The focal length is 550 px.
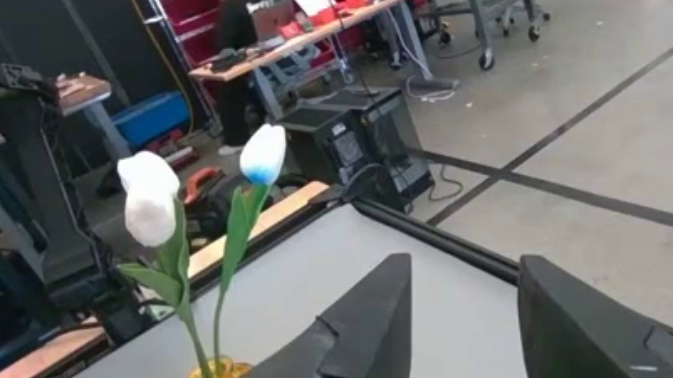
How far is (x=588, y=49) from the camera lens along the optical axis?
135.53 inches

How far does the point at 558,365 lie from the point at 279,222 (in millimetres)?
848

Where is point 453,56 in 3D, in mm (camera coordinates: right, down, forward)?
(959, -1079, 4314)

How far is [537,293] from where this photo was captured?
3.40 inches

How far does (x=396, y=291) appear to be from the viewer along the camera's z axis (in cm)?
8.4

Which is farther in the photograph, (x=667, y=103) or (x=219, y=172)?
(x=667, y=103)

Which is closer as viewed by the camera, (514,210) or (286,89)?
(514,210)

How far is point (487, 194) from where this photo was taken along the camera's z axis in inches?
94.64

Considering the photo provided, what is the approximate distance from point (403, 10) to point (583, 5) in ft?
5.555

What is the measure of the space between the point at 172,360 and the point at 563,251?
60.52 inches

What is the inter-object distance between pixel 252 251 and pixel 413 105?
3.024 meters

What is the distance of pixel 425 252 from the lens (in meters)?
0.714

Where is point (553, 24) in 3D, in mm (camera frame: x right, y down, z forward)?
(1743, -1329, 4149)

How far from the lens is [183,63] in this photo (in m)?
4.162

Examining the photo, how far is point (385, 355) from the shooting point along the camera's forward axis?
0.068 metres

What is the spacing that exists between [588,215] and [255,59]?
6.667ft

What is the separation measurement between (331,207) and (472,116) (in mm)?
2504

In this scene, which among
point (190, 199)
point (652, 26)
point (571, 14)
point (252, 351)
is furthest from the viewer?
point (571, 14)

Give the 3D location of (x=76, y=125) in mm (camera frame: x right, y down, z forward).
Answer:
(-1577, -394, 3582)

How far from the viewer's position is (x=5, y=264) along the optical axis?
265.0 cm

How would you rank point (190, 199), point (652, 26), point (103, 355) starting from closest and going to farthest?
point (103, 355)
point (190, 199)
point (652, 26)

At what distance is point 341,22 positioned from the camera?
328.5 cm
